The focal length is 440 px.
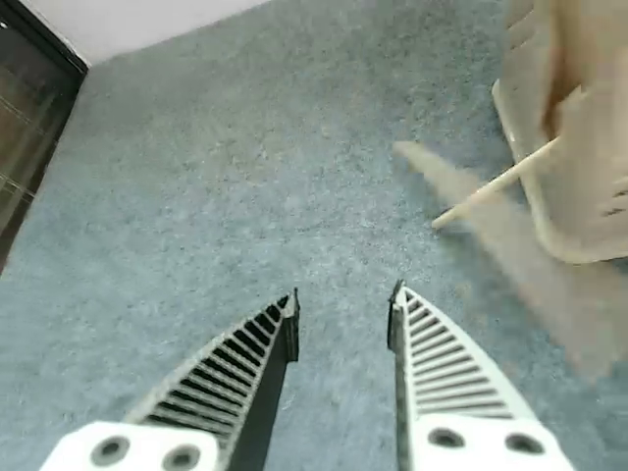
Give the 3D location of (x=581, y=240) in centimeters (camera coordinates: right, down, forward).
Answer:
(13.3, 0.2, 22.2)

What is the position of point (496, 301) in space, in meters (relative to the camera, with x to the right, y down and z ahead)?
(0.095, 0.034, 0.232)

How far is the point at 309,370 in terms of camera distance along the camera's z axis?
0.851 feet

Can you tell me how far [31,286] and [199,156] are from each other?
0.19m

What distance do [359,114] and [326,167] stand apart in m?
0.05

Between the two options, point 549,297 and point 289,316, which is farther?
point 549,297

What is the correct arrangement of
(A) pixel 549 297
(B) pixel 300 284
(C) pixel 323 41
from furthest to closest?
(C) pixel 323 41, (B) pixel 300 284, (A) pixel 549 297

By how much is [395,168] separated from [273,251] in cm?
9.9

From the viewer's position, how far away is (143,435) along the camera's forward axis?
74 mm

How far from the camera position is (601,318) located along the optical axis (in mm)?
211

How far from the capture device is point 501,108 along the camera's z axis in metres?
0.27

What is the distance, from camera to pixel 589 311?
8.42 inches

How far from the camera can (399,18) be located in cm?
34.1

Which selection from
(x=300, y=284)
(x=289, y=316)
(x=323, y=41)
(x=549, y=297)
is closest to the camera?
(x=289, y=316)

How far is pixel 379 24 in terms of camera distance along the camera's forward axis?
0.35 meters

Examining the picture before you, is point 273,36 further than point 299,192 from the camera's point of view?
Yes

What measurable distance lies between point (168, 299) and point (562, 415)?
253 millimetres

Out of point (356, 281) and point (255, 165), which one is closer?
point (356, 281)

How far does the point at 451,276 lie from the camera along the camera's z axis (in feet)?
0.81

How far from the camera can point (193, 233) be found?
13.35 inches

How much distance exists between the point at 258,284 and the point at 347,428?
108 millimetres

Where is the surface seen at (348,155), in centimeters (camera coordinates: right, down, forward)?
(2.4, -5.6, 30.8)

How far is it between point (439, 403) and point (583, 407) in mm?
160
